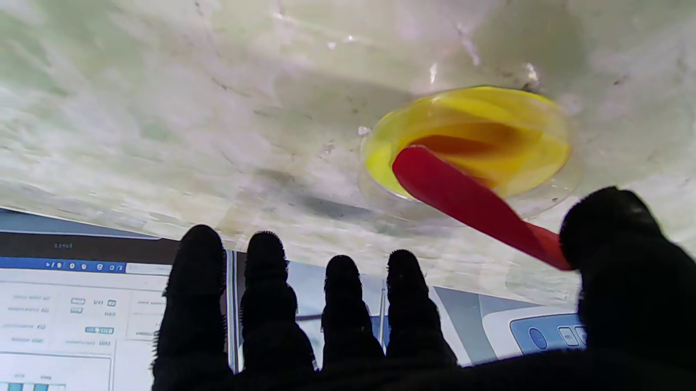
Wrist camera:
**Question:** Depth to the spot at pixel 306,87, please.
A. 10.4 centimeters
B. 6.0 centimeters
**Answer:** A

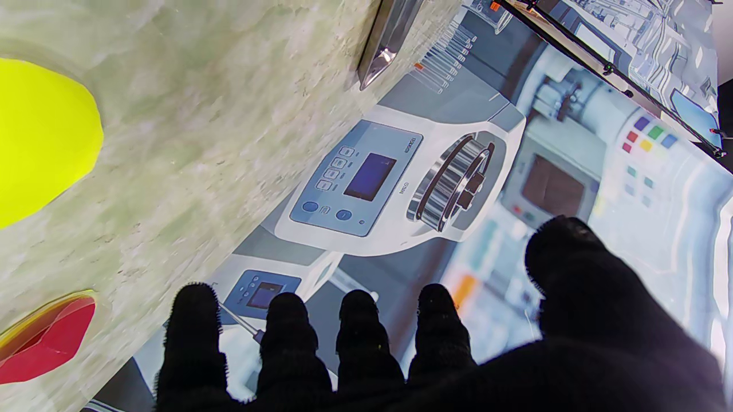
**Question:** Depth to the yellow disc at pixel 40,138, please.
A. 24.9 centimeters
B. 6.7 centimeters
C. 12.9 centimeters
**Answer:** C

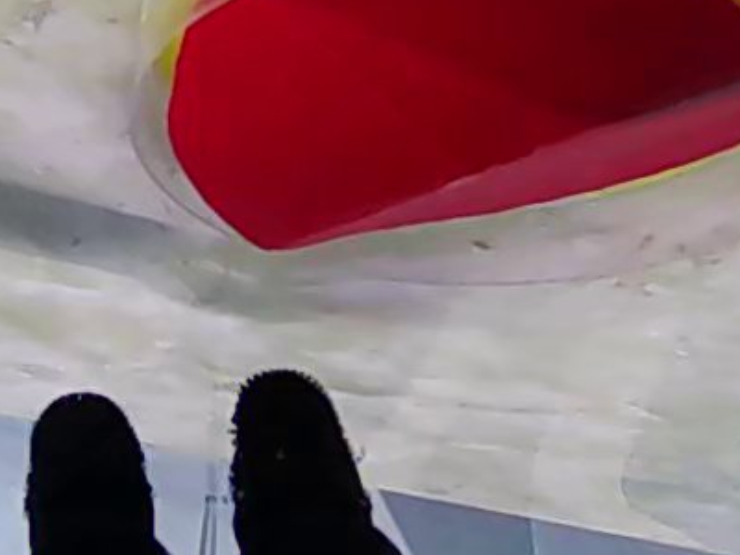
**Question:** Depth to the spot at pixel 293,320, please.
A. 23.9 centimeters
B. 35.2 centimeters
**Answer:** A

